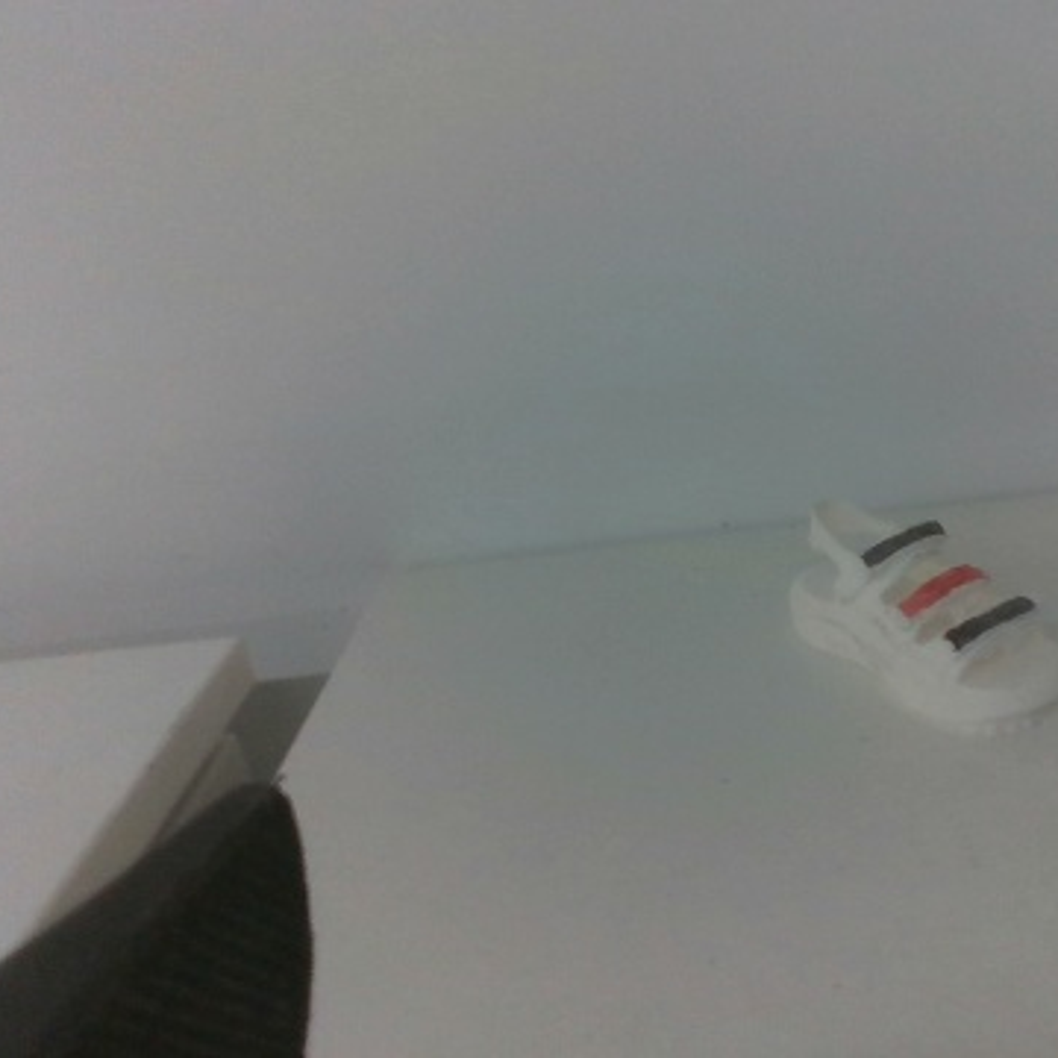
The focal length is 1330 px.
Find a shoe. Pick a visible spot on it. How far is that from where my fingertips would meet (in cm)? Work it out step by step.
Where the fingertips would meet: pixel (723, 855), depth ≈ 11.9 cm
Shoe: pixel (933, 612), depth ≈ 47.4 cm
Ahead = object depth - fingertip depth = 47.4 - 11.9 = 35.5 cm
Right of the fingertips ≈ 8.6 cm
Down from the fingertips ≈ -0.1 cm
Straight-line distance = √(ahead² + right² + down²) = √(35.5² + 8.6² + (-0.1)²) = 36.5 cm
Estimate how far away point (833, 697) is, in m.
0.504
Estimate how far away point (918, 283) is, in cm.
61.3
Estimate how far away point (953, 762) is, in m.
0.455
